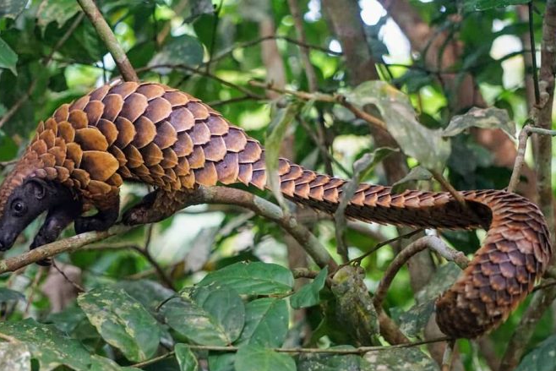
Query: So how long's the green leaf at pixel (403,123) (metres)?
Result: 0.12 m.
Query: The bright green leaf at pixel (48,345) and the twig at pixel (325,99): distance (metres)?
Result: 0.46 m.
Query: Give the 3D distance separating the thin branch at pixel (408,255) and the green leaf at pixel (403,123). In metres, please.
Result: 0.35 m.
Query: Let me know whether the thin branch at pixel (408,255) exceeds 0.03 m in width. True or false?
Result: False.
